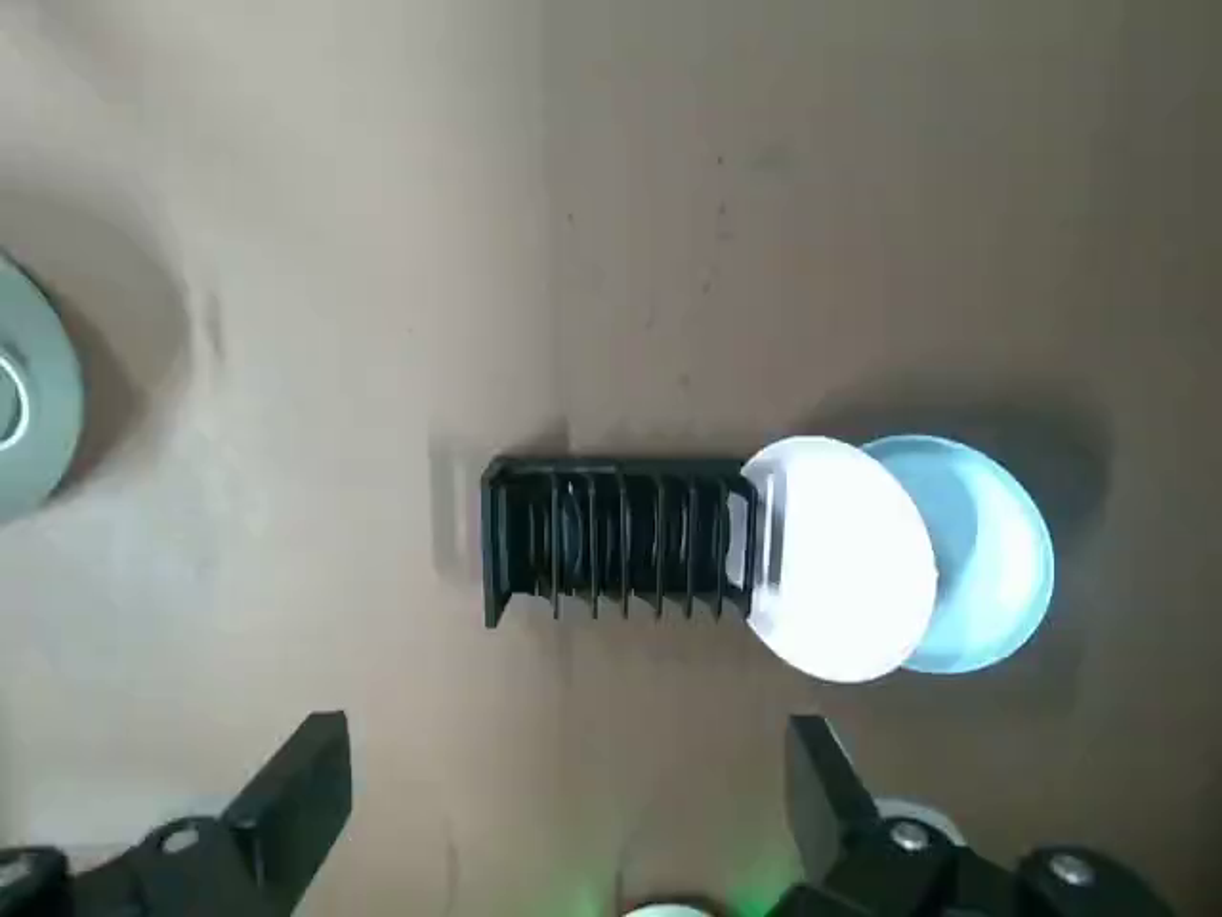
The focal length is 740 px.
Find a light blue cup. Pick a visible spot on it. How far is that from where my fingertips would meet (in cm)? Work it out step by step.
Where the fingertips would meet: pixel (573, 720), depth ≈ 15.6 cm
Light blue cup: pixel (986, 526), depth ≈ 55.1 cm
Forward = object depth − fingertip depth = 55.1 − 15.6 = 39.5 cm
Right of the fingertips ≈ 28.8 cm
Down from the fingertips ≈ -0.6 cm
Distance = √(forward² + right² + down²) = √(39.5² + 28.8² + (-0.6)²) = 48.9 cm
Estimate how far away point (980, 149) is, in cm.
57.0
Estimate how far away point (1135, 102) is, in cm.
56.2
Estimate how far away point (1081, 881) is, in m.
0.09
